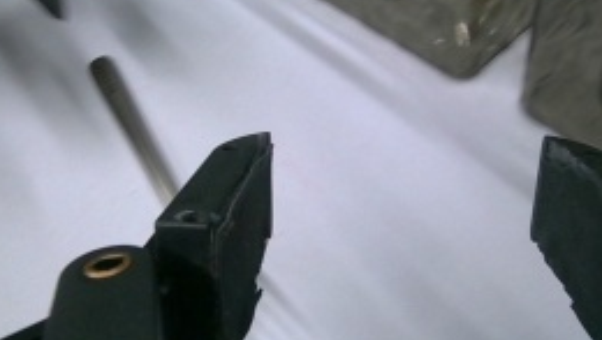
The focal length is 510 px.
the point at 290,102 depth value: 9.4 inches.
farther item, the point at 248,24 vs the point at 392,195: The point at 248,24.
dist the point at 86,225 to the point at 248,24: 5.2 inches.
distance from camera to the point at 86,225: 9.0 inches.
